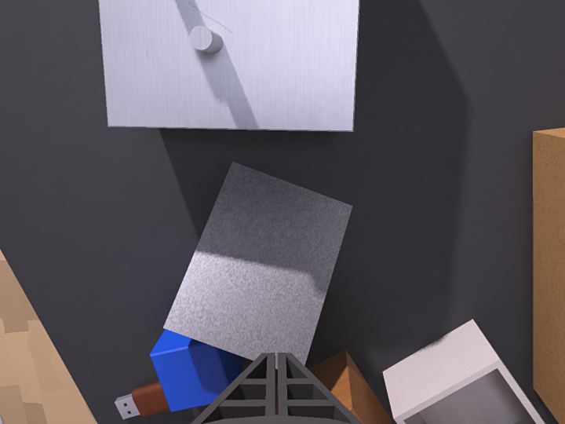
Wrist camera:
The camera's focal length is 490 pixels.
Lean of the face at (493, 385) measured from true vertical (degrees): 90 deg
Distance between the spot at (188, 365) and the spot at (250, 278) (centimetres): 5.5 centimeters
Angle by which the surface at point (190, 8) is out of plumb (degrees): 90 deg
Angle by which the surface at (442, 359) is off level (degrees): 90 deg
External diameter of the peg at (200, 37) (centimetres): 0.7 centimeters
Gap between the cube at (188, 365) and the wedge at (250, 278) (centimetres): 0.8 centimeters
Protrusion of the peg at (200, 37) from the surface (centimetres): 2.0 centimeters
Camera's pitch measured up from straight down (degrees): 15 deg
